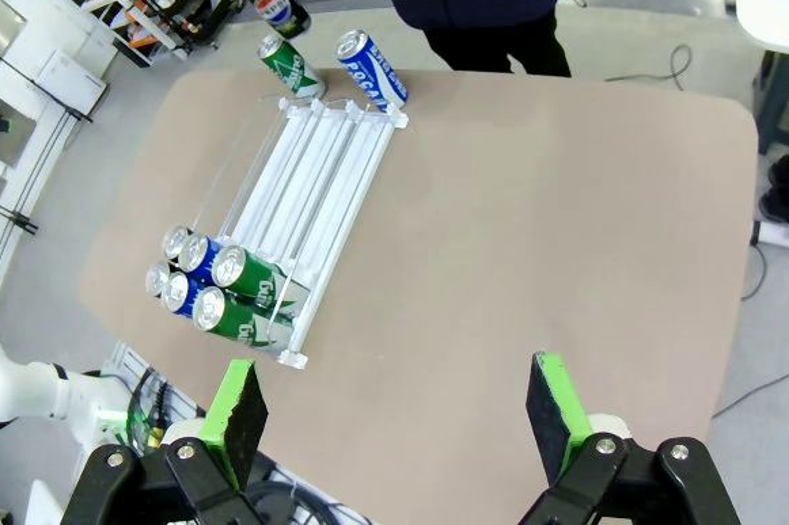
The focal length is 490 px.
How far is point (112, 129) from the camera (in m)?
3.163
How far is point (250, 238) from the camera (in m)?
0.735
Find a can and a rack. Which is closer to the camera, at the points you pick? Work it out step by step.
Can: pixel (359, 56), depth ≈ 62.4 cm
Rack: pixel (295, 206), depth ≈ 72.0 cm
Comparison: 62.4 < 72.0
Closer: can
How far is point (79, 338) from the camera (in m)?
2.343
